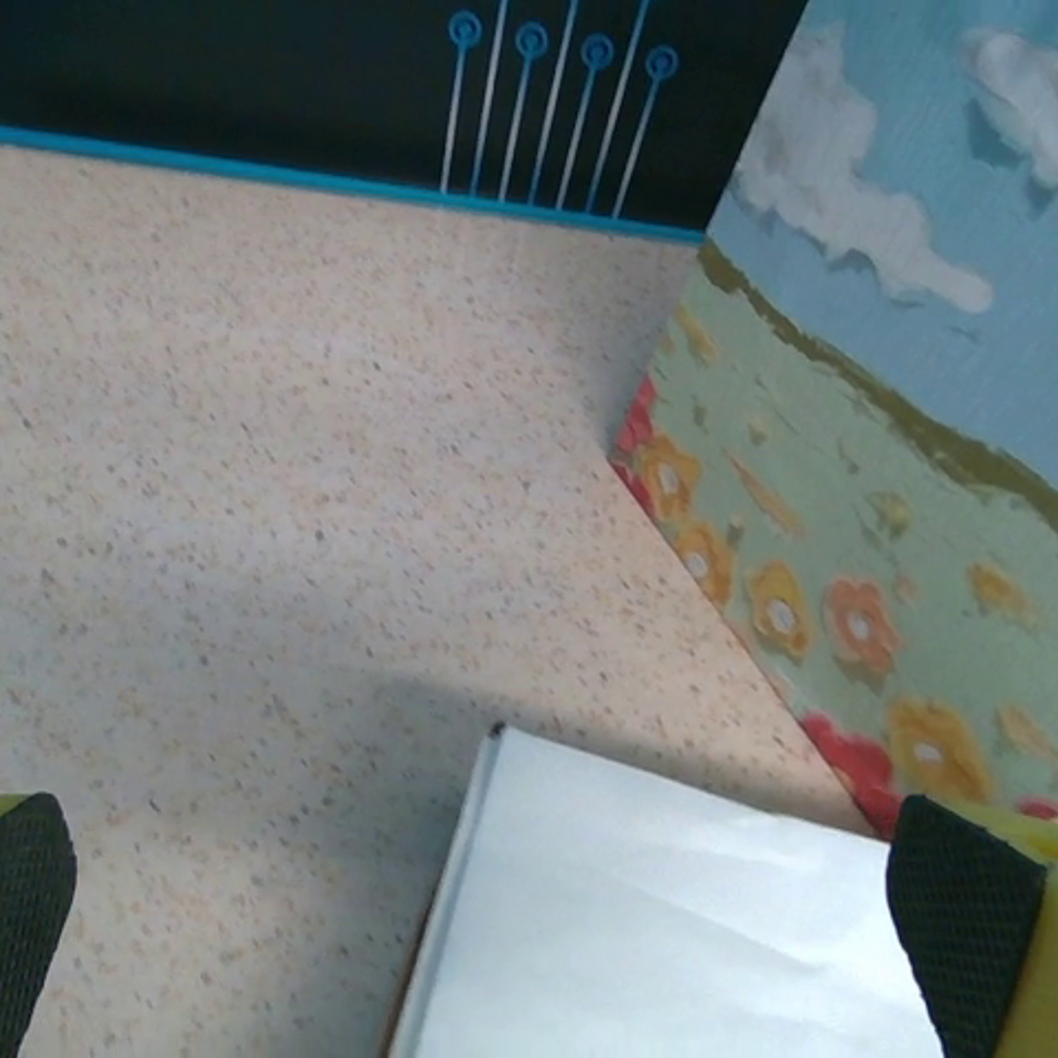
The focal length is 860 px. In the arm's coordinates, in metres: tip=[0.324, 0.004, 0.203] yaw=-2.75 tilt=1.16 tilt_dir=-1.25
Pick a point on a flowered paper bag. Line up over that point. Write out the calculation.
Flowered paper bag: at (931, 508)
Where the gripper would land: (385, 1036)
Offset right in the image ≈ 0.147 m
Offset up in the image ≈ 0.132 m
Image right, in the arm's axes = (cos(yaw), sin(yaw)) = (cos(-2.75), sin(-2.75)) = (-0.924, -0.382)
Image up, in the arm's axes = (-sin(yaw), cos(yaw)) = (0.382, -0.924)
Move = offset right * image right + offset up * image up = 0.147 * (-0.924, -0.382) + 0.132 * (0.382, -0.924) = (-0.085, -0.178) m
Goal = tip + move = (0.324, 0.004) + (-0.085, -0.178) = (0.239, -0.174) m
Length of the move = sqrt((-0.085)^2 + (-0.178)^2) = 0.197 m
Lined up before moving (within 0.02 m)? 0.197 >= 0.02, so no
